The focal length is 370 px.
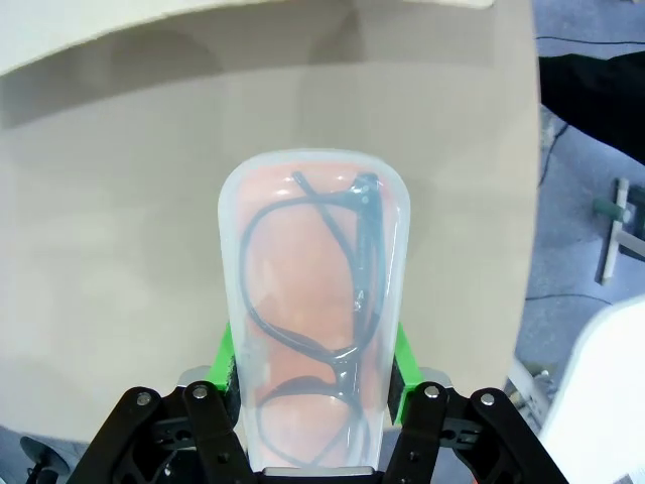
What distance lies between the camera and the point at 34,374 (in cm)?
26.1

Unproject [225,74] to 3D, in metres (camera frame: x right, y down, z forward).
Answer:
(-0.059, -0.104, 0.195)

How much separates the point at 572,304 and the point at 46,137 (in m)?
1.708

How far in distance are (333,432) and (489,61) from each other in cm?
23.5

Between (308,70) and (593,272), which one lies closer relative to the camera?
(308,70)

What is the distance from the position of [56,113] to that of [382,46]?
220mm

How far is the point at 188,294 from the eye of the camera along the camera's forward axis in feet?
0.803

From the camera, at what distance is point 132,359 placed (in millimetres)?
261

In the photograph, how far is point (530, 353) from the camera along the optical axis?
4.457 ft

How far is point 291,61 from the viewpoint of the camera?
0.196 metres

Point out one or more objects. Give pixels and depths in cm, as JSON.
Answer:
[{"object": "pale pink case", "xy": [303, 243], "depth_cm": 11.0}]

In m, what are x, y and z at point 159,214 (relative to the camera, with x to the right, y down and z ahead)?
(-0.108, -0.023, 0.222)

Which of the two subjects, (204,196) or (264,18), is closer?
(264,18)

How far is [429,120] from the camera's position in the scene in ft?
0.706

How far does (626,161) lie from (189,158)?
5.365ft

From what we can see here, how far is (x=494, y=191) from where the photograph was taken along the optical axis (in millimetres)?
236

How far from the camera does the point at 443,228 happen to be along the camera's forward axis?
0.799 feet

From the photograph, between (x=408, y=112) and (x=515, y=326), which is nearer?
(x=408, y=112)
